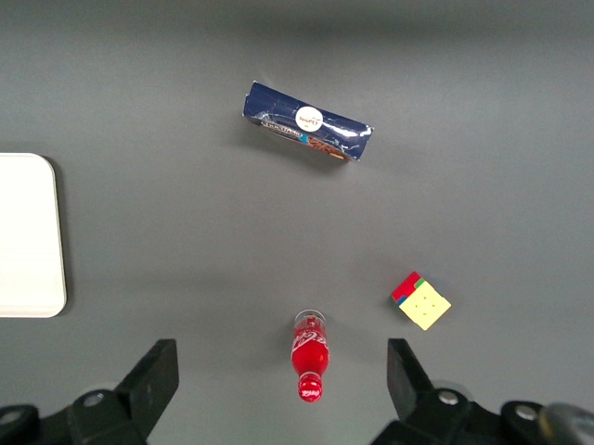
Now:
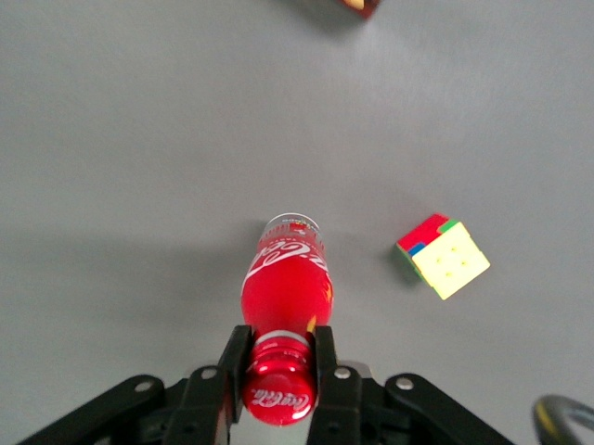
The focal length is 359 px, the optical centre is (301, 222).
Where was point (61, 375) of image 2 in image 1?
[183, 407]
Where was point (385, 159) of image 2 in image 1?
[374, 242]
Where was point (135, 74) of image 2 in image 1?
[211, 215]
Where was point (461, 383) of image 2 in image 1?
[455, 385]
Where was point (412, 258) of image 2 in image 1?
[399, 306]
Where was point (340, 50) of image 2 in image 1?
[334, 181]
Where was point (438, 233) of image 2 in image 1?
[414, 288]
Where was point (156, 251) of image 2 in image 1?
[235, 320]
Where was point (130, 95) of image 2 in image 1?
[210, 228]
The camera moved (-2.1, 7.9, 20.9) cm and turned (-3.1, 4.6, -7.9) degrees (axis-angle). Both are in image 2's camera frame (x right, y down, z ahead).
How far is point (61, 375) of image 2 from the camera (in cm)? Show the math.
Match in image 1: (183, 407)
Lens distortion: small
Without the rotation = (183, 407) rotated by (3.1, -4.6, 7.9) degrees = (130, 369)
Parallax in x = 130 - 61 = 69 px
Pixels from centre = 130 - 301 = -171 px
Depth = (focal length * move right - pixels from centre * move ahead) / parallax = (359 * (-2.1) - (-171) * 20.9) / 69 = (-753.9 - (-3573.9)) / 69 = 2820 / 69 = 40.9 cm
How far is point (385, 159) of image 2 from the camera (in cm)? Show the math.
Match in image 1: (374, 242)
Lens distortion: small
Without the rotation = (374, 242) rotated by (3.1, -4.6, 7.9) degrees = (342, 230)
Parallax in y = 230 - 159 = 71 px
Pixels from centre = 230 - 222 = 8 px
Depth = (focal length * move down - pixels from centre * move ahead) / parallax = (359 * 7.9 - 8 * 20.9) / 71 = (2836.1 - 167.2) / 71 = 2668.9 / 71 = 37.6 cm
